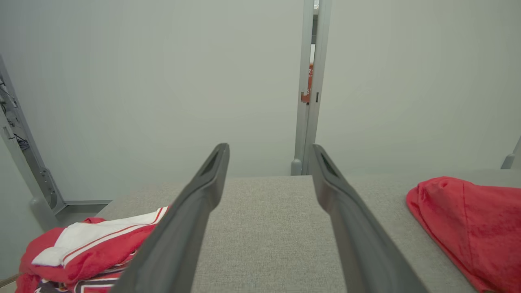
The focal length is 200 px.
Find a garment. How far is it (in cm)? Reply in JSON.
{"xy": [472, 219], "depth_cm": 22.7}
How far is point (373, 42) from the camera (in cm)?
62.1
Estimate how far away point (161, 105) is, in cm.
65.8
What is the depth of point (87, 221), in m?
0.312
